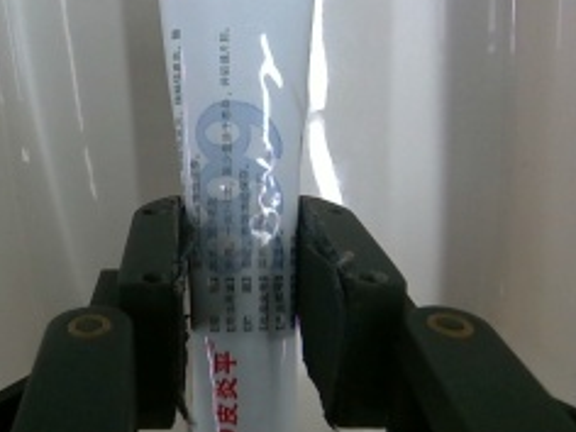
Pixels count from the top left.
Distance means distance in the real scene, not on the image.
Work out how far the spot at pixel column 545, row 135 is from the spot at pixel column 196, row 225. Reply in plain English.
Approximately 12.9 centimetres.
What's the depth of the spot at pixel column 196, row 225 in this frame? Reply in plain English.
9.0 centimetres or so.
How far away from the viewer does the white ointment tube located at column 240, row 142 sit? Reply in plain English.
8.6 centimetres from the camera.
